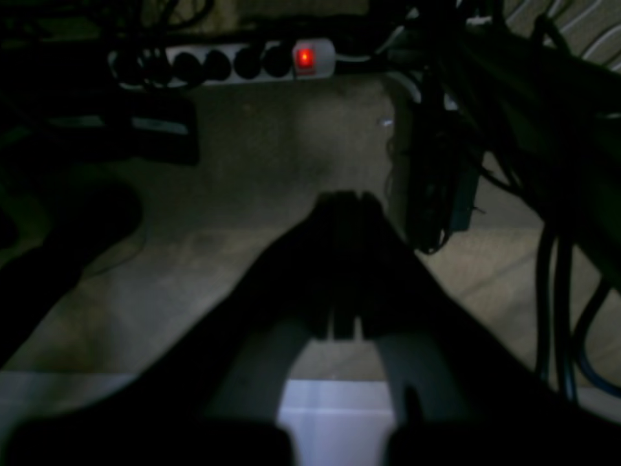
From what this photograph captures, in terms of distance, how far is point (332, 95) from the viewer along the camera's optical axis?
58.2cm

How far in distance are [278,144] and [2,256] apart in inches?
28.20

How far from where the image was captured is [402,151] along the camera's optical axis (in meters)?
0.622

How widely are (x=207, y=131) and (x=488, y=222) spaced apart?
573 mm

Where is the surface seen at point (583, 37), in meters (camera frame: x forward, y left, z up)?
(0.505, -0.421, 0.301)

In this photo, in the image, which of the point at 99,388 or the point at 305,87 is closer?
the point at 305,87

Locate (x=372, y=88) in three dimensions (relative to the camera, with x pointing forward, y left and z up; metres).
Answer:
(0.566, -0.102, 0.235)

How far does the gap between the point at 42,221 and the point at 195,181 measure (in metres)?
0.384

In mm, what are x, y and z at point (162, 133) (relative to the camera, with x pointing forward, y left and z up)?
(623, 251, 171)

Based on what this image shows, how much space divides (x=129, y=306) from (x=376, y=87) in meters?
0.820

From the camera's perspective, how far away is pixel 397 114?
0.585 m

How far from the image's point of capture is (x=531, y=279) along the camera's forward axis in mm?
765

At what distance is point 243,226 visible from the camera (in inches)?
29.95

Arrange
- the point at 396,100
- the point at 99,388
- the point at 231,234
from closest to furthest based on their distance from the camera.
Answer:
the point at 396,100 < the point at 231,234 < the point at 99,388

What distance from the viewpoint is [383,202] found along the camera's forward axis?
0.686 m

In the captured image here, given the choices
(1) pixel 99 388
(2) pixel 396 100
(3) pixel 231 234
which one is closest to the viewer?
(2) pixel 396 100

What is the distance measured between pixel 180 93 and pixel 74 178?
31.1cm

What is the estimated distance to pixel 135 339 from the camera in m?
1.044

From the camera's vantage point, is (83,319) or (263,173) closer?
(263,173)

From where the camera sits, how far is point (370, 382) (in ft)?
3.299

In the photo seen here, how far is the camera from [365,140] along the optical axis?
0.618 metres

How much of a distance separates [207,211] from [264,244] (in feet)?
0.450

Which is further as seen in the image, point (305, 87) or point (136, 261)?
point (136, 261)
